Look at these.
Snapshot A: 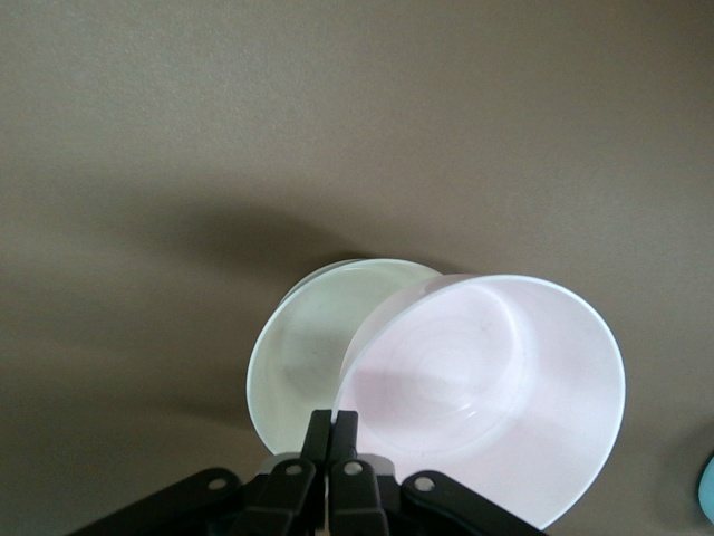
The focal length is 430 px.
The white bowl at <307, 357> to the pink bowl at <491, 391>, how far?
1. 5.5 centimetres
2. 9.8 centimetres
2.
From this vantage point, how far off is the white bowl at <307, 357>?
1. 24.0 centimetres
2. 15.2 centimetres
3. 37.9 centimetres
1.
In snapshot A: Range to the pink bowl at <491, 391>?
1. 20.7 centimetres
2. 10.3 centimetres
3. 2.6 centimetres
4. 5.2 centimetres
1.
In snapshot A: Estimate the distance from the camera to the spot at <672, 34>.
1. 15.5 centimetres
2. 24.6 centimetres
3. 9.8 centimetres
2.
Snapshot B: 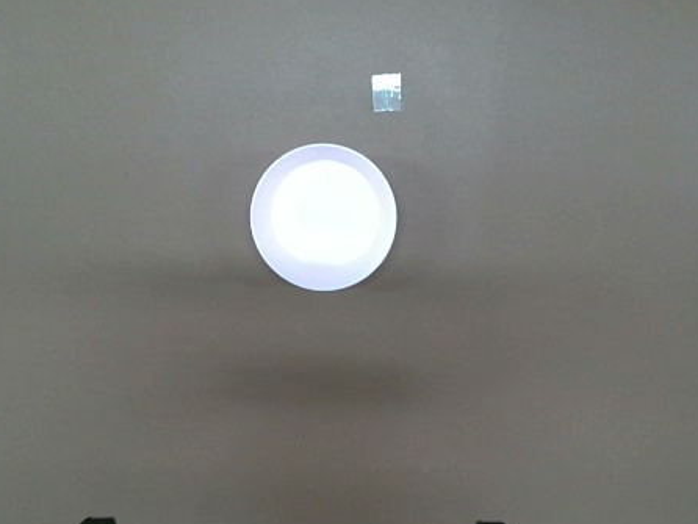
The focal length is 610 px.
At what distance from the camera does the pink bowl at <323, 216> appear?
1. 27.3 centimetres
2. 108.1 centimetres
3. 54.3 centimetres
3.
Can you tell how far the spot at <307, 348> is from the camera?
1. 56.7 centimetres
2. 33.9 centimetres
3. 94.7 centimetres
1.
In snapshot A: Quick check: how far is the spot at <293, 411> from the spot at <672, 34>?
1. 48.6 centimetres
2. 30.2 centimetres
2.
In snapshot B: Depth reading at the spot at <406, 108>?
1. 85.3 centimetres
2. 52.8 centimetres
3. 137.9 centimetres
2.
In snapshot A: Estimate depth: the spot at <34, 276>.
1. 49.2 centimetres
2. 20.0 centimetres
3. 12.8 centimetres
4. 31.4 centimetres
2.
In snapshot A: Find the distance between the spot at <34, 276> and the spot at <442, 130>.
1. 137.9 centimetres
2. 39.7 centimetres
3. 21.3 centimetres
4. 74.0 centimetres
3.
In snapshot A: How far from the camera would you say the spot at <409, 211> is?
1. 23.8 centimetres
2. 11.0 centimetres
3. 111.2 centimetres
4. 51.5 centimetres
1.
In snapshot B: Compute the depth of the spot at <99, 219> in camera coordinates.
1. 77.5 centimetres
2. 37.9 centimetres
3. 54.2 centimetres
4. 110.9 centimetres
3.
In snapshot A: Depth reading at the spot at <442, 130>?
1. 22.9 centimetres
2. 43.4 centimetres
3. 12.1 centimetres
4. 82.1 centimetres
1.
